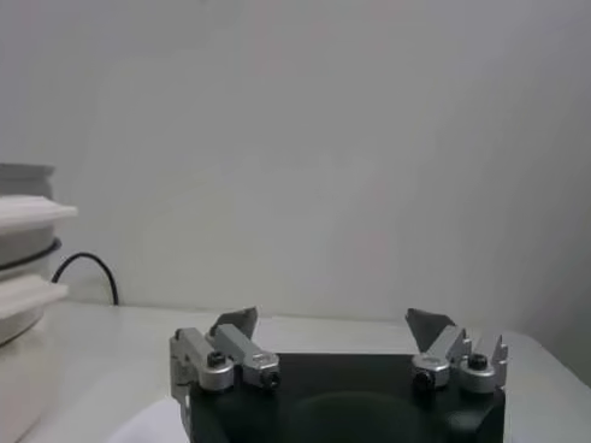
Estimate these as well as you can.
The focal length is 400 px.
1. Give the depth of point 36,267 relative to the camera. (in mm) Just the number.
327
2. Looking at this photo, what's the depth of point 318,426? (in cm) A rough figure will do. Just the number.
12
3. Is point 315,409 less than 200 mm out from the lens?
Yes
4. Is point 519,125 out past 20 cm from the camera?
Yes
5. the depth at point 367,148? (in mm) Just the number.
559
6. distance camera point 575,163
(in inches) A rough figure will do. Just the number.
21
